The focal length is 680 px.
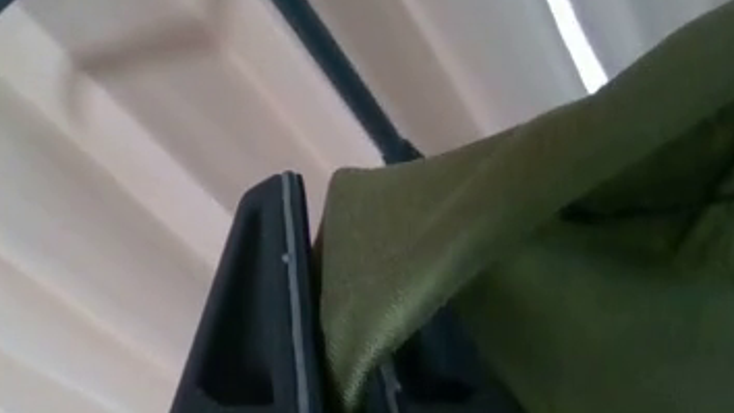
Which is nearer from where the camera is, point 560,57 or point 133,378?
point 560,57

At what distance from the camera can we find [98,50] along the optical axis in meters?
0.613

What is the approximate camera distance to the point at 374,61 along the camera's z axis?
2.250ft

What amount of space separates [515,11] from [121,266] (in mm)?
551

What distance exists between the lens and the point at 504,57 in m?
0.709

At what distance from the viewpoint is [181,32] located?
0.638 m

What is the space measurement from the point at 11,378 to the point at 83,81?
58.1 centimetres

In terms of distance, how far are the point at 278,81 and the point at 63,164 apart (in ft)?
0.876

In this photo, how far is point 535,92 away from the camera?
736 mm

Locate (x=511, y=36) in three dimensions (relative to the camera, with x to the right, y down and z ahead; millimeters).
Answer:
(134, -164, 686)

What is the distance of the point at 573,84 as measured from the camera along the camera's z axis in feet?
2.371

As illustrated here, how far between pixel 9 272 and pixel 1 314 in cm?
8.8

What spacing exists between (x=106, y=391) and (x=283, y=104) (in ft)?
1.973

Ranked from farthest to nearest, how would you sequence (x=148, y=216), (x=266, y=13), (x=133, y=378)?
(x=133, y=378) → (x=148, y=216) → (x=266, y=13)

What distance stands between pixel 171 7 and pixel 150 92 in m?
0.087

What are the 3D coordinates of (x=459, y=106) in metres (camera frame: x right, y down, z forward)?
(0.096, -0.108, 0.766)

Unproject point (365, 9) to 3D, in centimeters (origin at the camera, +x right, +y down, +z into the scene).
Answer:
(-0.4, -18.7, 65.6)

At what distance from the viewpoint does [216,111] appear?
698mm

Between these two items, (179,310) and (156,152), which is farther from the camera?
(179,310)

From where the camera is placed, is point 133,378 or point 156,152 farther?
point 133,378

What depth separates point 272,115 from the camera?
0.721 metres

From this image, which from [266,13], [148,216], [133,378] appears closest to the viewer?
[266,13]

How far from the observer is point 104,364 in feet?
3.200
